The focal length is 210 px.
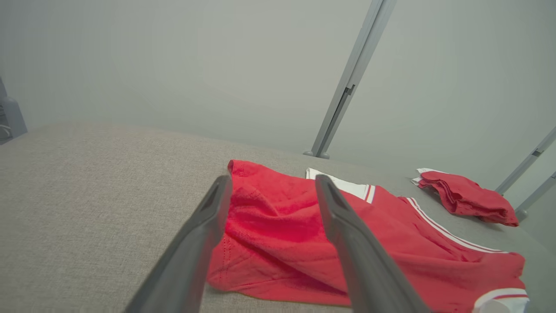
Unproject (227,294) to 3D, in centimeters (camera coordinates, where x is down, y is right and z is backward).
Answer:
(11.6, -4.6, -19.2)

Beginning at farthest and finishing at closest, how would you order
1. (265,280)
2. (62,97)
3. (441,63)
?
(441,63) > (62,97) > (265,280)

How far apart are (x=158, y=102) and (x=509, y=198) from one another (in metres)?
1.697

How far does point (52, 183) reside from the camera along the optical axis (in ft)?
0.794

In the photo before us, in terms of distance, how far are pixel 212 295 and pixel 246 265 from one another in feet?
0.140

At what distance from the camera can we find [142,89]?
632 millimetres

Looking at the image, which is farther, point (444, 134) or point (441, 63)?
point (444, 134)

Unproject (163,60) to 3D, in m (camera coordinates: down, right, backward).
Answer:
(-0.305, -0.330, -0.599)

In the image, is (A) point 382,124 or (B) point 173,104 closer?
(B) point 173,104

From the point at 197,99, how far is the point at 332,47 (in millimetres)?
445

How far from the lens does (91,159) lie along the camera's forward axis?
0.966ft

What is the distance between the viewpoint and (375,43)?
645 millimetres

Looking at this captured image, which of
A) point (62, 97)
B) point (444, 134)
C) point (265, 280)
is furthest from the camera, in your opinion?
point (444, 134)

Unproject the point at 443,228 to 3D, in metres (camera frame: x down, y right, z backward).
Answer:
(0.105, 0.282, -0.355)

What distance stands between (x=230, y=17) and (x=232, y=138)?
0.358 meters

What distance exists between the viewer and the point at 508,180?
1.052 meters

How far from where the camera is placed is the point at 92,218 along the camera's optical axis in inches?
8.56

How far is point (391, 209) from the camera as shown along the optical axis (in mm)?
362

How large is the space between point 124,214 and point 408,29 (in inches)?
33.09

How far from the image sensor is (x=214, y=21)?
22.11 inches

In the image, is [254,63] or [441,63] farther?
[441,63]

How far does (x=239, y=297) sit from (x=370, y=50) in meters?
0.744

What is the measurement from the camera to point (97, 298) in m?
0.162
